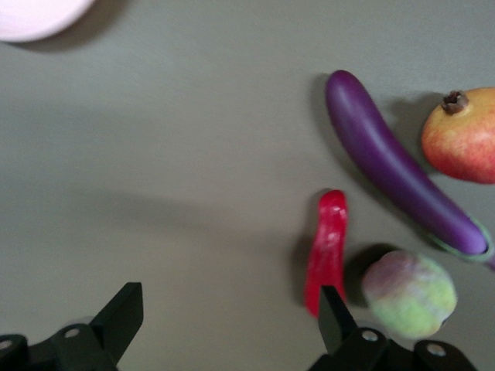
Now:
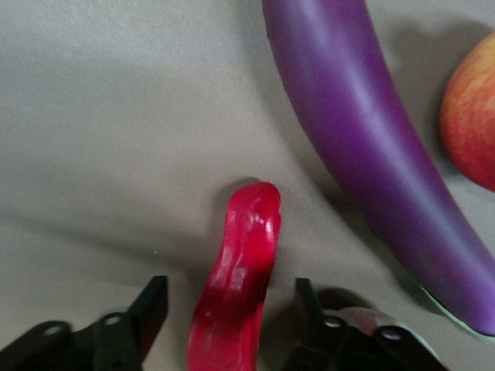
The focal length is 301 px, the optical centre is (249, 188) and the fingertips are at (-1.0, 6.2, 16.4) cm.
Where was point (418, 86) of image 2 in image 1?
[409, 128]
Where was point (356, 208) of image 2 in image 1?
[385, 197]
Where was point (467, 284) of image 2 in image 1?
[453, 230]
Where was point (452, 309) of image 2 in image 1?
[449, 243]
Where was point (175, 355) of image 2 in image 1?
[292, 295]
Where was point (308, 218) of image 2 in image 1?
[359, 205]
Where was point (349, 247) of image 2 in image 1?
[385, 219]
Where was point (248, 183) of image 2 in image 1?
[327, 191]
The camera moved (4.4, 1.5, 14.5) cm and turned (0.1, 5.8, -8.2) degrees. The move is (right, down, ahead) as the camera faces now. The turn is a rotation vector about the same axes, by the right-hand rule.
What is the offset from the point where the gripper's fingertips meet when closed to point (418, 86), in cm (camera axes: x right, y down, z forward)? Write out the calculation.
In image 1: (409, 128)
Lens distortion: small
With the camera's turn undone = (409, 128) rotated by (-0.1, -5.8, 8.2) degrees = (378, 152)
Shift in y = 152 − 86 = 66 px
Pixels from centre = 152 − 188 = -36 px
Depth = (focal length × move down − pixels from centre × move ahead) / shift = (301 × 1.5 − (-36) × 14.5) / 66 = (451.5 − (-522)) / 66 = 973.5 / 66 = 14.8 cm
Right of the camera = (x − centre x) × depth / focal length = (418 − 249) × 14.8 / 301 = 8.3 cm
Down from the camera = (y − centre y) × depth / focal length = (86 − 188) × 14.8 / 301 = -5.0 cm
From the fingertips = (right, down, depth) − fingertips = (8.3, -5.0, 14.8) − (-1.0, 6.2, 16.4) = (9.3, -11.2, -1.6) cm
Would closing now pinch that exact spot? no
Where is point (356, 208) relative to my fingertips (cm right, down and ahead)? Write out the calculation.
In image 1: (385, 197)
Lens distortion: small
With the camera's turn undone = (385, 197) rotated by (-0.1, -5.8, 8.2) degrees = (347, 214)
Shift in x = 347 − 356 = -9 px, too small to triangulate
Depth ≈ 15.1 cm
Right of the camera = (x − centre x) × depth / focal length = (356 − 249) × 15.1 / 301 = 5.4 cm
Down from the camera = (y − centre y) × depth / focal length = (208 − 188) × 15.1 / 301 = 1.0 cm
From the fingertips = (right, down, depth) − fingertips = (5.4, 1.0, 15.1) − (-1.0, 6.2, 16.4) = (6.4, -5.2, -1.3) cm
Would closing now pinch that exact spot? no
